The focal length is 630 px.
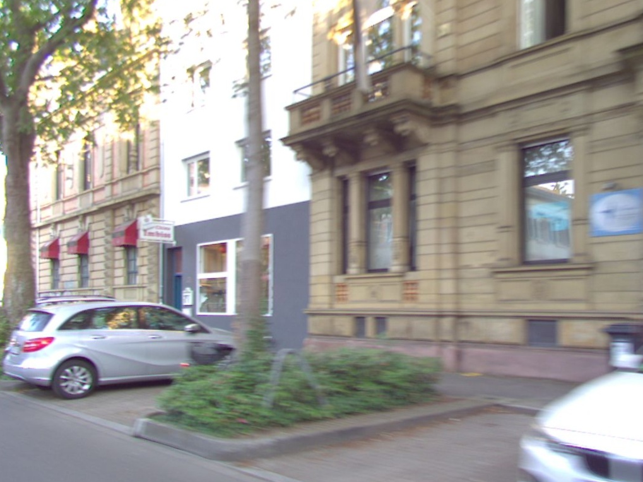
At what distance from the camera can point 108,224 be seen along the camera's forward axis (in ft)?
83.8

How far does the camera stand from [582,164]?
10.2m

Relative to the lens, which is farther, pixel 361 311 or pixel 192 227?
pixel 192 227

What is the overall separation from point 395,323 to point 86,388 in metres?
5.90

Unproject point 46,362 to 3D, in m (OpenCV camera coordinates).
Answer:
(-4.31, 1.89, 10.47)

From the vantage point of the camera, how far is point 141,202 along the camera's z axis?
23.7 meters

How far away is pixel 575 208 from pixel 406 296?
13.5ft

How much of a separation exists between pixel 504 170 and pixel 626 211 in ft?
8.13

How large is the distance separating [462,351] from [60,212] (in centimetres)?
2362

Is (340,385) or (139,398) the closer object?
(340,385)

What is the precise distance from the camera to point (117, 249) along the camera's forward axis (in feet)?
82.7

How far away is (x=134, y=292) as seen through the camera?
78.3ft

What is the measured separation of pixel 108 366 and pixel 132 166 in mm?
14695

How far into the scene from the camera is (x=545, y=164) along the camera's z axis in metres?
11.5

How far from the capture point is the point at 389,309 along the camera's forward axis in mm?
13152

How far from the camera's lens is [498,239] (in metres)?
11.5

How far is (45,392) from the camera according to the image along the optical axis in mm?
11736

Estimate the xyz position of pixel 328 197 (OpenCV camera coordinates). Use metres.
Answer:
(0.20, -1.00, 15.19)

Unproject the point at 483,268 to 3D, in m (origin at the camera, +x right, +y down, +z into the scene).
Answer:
(3.11, 0.51, 11.77)

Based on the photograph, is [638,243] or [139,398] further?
[139,398]

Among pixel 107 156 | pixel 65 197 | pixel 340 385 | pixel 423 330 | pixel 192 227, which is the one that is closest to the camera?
pixel 340 385

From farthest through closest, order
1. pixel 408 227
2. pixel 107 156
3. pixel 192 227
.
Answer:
pixel 107 156, pixel 192 227, pixel 408 227

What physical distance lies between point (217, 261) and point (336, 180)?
7.50 meters
